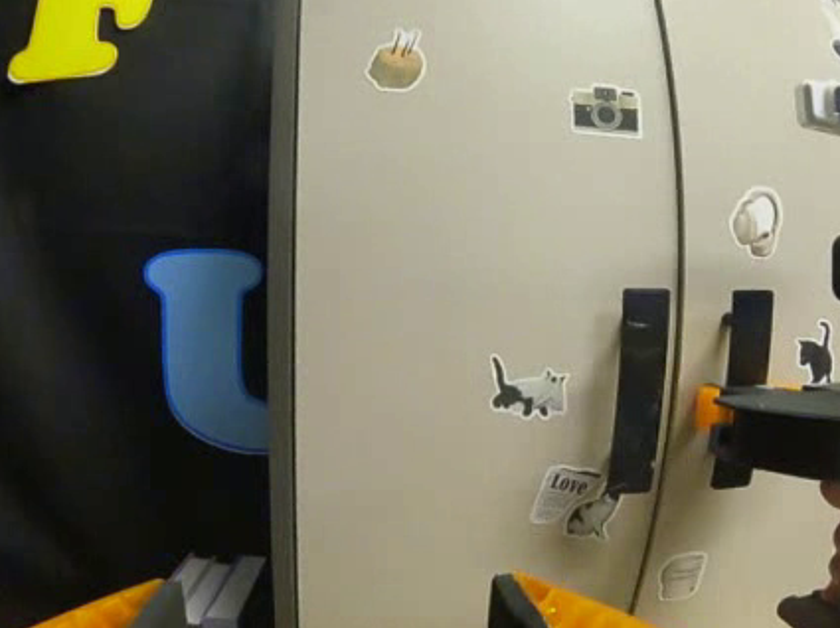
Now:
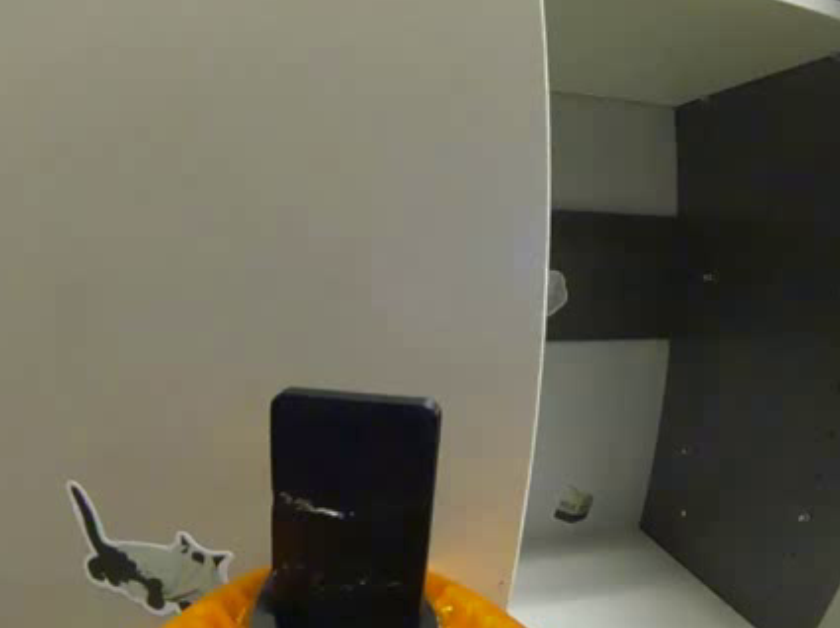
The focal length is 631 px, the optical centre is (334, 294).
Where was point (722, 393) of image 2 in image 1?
hidden
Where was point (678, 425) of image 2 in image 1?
hidden
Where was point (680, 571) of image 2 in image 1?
hidden
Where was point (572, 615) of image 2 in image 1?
hidden
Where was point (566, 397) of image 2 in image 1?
hidden
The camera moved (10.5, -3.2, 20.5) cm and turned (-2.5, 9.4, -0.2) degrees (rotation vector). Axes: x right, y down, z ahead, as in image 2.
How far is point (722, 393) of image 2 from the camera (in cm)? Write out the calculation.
Match in image 1: hidden, so can't triangulate
Depth ≈ 41.2 cm
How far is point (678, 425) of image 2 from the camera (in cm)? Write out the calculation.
Match in image 1: hidden, so can't triangulate
Depth ≈ 47.8 cm
